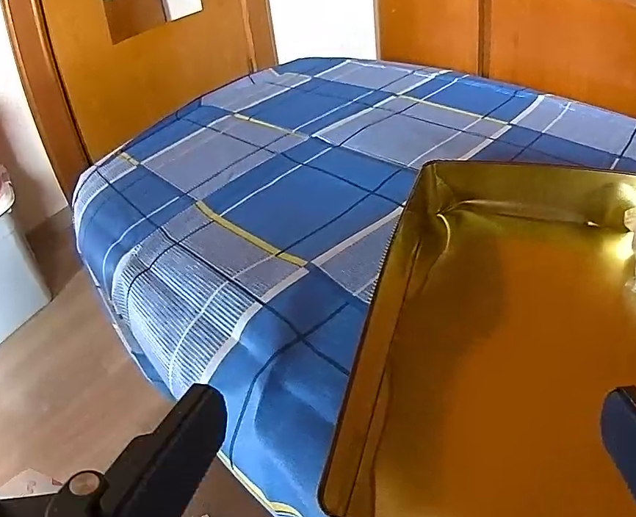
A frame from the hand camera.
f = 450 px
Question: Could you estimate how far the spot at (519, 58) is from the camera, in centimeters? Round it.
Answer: Roughly 56 centimeters.

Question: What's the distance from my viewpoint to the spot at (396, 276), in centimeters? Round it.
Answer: 27 centimeters from the camera.

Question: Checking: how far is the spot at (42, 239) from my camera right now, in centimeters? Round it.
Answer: Around 151 centimeters.

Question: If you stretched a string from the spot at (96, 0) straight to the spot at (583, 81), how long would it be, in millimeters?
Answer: ~1480 millimeters

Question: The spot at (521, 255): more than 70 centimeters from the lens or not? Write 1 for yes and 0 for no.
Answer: 0

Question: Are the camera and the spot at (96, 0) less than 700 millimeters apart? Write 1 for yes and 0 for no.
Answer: 0

